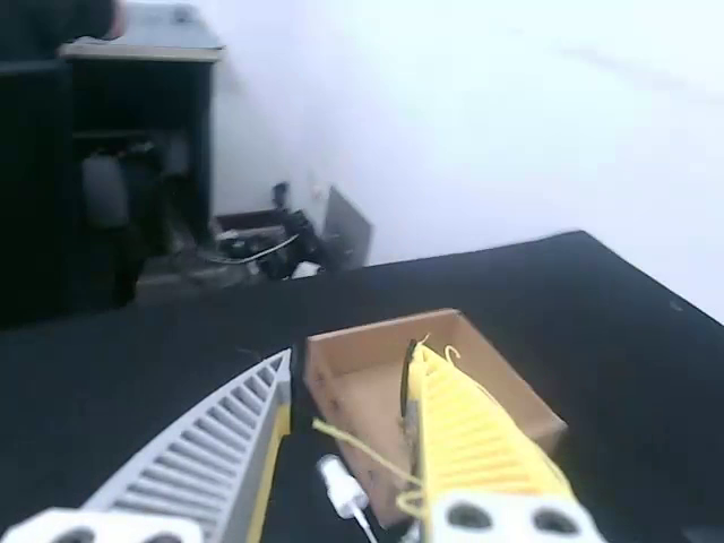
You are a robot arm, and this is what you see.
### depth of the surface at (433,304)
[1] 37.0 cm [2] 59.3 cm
2

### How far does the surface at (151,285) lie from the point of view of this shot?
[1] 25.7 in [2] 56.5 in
2

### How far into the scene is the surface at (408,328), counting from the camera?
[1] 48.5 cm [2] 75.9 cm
1

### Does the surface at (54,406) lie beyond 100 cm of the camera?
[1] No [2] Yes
1

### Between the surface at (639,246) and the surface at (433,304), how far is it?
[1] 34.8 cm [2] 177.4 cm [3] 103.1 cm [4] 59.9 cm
1

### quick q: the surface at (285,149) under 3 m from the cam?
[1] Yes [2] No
1

